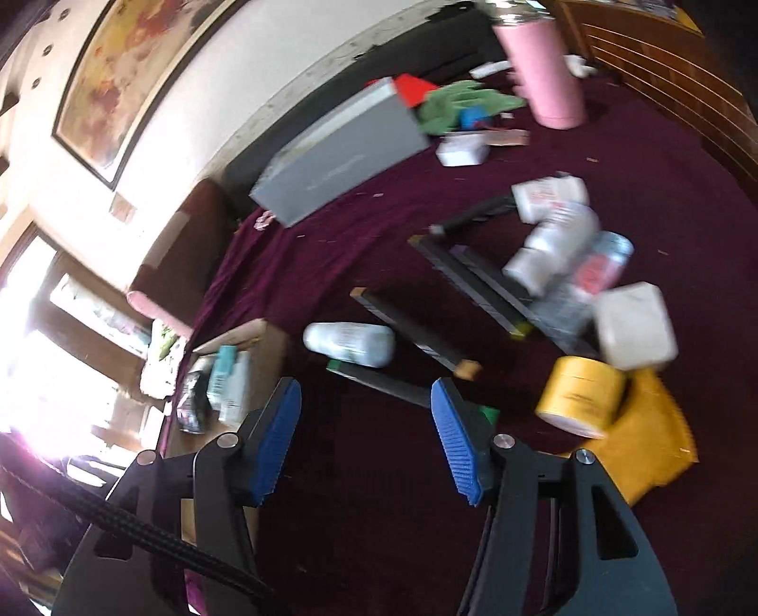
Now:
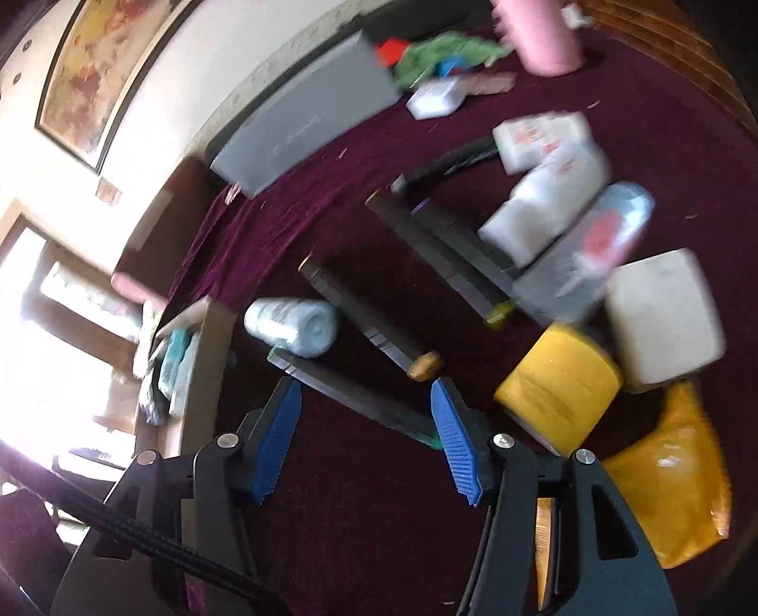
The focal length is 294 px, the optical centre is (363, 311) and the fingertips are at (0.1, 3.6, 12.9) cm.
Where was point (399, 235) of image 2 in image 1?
[440, 269]
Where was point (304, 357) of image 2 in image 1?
[372, 367]
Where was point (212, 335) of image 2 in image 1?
[264, 352]
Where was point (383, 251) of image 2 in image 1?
[428, 283]
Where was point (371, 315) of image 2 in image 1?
[422, 332]
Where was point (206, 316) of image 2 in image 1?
[263, 334]
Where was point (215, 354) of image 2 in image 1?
[265, 368]
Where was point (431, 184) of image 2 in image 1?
[465, 228]
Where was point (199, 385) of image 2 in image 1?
[251, 396]
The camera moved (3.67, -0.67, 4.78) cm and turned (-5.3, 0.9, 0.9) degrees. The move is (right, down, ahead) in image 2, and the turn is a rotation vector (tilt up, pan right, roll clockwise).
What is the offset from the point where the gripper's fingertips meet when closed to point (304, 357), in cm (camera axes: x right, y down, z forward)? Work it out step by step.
In image 1: (372, 367)
Lens distortion: small
Corrected for the turn = (372, 367) rotated by (5.3, -0.9, -0.9) degrees = (368, 339)
Disparity in x = 368 - 304 = 64 px
Pixels from centre = 368 - 363 = 5 px
Depth = (focal length × move right - pixels from centre × move ahead) / disparity = (294 × 3.67 - 5 × 4.78) / 64 = (1078.98 - 23.9) / 64 = 1055.08 / 64 = 16.5 cm
Right of the camera = (x - centre x) × depth / focal length = (304 - 363) × 16.5 / 294 = -3.3 cm
Down from the camera = (y - centre y) × depth / focal length = (357 - 311) × 16.5 / 294 = 2.6 cm
From the fingertips = (right, down, depth) - fingertips = (-3.3, 2.6, 16.5) - (0.1, 3.6, 12.9) = (-3.4, -1.0, 3.6) cm
Between the fingers? no
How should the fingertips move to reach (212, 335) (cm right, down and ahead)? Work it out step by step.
In image 1: (264, 352)
Lens distortion: too large to triangulate
Estimated depth ≈ 24.8 cm
Right of the camera ≈ -14.1 cm
Down from the camera ≈ 2.2 cm
From the fingertips = (right, down, depth) - fingertips = (-14.1, 2.2, 24.8) - (0.1, 3.6, 12.9) = (-14.2, -1.4, 11.9) cm
Between the fingers? no
